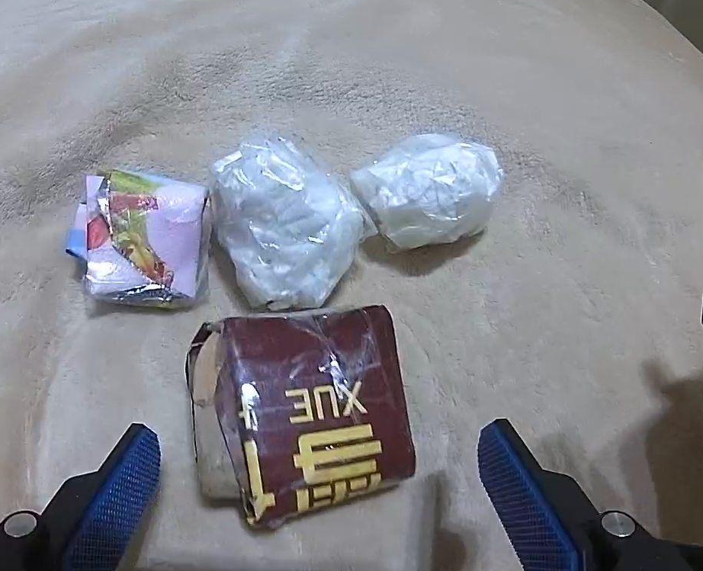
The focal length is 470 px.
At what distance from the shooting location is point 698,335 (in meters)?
0.200

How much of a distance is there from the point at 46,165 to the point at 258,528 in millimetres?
157

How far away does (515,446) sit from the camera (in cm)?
10.0

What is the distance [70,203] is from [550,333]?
0.199 meters

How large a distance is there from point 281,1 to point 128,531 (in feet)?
1.006

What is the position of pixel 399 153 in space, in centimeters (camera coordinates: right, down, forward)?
(1.9, -5.2, 18.0)

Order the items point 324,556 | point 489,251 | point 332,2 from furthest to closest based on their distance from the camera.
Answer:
point 332,2
point 489,251
point 324,556

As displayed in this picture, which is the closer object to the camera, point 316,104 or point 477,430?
point 477,430

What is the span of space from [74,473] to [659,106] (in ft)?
1.634

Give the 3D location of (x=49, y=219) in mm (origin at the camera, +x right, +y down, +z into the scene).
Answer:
(-117, -27, 155)

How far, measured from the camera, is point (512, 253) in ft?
0.652

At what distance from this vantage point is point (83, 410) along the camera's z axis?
0.127 m

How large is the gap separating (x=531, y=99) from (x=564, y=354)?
177mm

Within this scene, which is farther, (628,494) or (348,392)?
(628,494)

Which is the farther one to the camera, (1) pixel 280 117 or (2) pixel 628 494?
(1) pixel 280 117

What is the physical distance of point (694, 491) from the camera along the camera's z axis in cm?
15.4

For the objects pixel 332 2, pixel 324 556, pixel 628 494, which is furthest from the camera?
pixel 332 2

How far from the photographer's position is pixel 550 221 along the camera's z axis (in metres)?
0.215

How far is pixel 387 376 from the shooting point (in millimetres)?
132

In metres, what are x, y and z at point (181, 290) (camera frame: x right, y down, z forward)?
(-0.057, 0.001, 0.152)

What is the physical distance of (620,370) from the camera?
0.176 metres

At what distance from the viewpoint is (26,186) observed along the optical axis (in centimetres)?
15.3
